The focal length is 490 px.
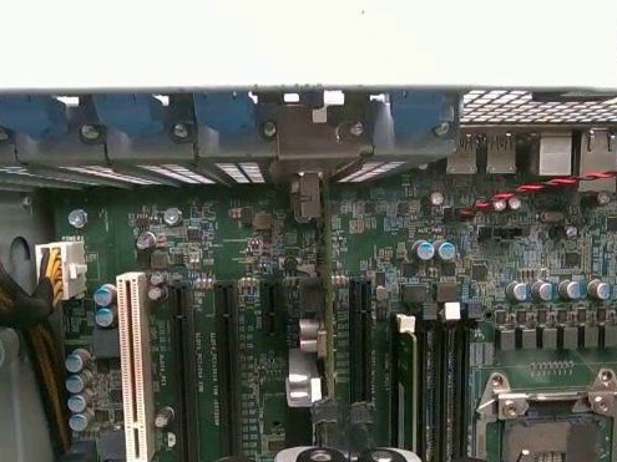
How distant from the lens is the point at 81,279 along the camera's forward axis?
8.44 inches

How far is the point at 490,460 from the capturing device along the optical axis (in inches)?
9.19

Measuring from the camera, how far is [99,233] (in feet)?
0.727

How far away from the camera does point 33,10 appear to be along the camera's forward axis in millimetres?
74

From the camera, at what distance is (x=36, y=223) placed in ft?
0.713

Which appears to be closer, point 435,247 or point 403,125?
point 403,125

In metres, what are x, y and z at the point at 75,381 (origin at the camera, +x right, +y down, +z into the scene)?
(-0.104, 0.067, 0.216)

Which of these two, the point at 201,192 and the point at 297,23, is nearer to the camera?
the point at 297,23

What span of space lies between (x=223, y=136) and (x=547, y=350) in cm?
19.9

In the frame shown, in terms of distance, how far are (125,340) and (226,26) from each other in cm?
17.1

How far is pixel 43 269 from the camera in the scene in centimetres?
19.1

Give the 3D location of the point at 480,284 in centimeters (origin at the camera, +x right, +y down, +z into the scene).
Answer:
(8.2, 2.6, 23.2)

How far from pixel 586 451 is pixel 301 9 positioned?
25.8 centimetres

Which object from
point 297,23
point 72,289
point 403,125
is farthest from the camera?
point 72,289

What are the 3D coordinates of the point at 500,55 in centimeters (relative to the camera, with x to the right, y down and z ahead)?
(3.0, -2.7, 7.7)

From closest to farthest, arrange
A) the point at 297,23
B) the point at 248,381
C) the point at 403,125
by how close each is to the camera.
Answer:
the point at 297,23 < the point at 403,125 < the point at 248,381

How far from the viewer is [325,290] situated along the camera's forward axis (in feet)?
0.547

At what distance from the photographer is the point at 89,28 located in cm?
7.4

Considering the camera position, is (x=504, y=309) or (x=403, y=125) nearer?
(x=403, y=125)

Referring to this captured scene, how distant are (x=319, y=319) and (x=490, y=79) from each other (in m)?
0.107

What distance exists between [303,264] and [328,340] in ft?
0.230

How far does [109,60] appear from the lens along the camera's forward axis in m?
0.075
